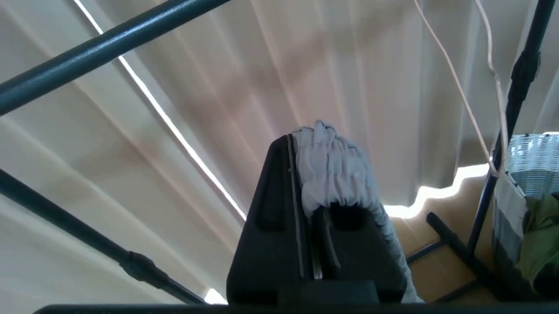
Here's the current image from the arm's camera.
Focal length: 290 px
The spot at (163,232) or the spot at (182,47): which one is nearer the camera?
spot at (182,47)

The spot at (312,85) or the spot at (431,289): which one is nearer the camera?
spot at (312,85)

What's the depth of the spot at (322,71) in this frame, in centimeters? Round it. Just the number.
68

